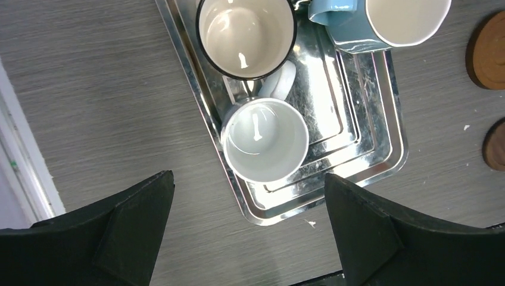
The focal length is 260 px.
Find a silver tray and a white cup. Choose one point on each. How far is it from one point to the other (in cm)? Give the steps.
Silver tray: pixel (342, 96), depth ≈ 35.1 cm
White cup: pixel (264, 131), depth ≈ 34.0 cm
Offset in the image plane ≈ 11.8 cm
Depth offset = 35.1 - 34.0 = 1.1 cm
Distance = √(offset in the image plane² + depth offset²) = √(11.8² + 1.1²) = 11.9 cm
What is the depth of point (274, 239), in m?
0.39
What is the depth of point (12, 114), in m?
0.30
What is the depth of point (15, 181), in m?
0.35
